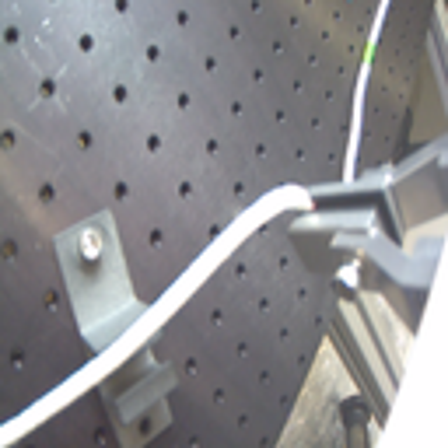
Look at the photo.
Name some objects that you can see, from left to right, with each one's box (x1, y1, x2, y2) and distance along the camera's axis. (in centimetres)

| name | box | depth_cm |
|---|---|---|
| grey metal bracket | [52, 210, 178, 448] | 14.9 |
| silver screw | [80, 228, 102, 262] | 14.7 |

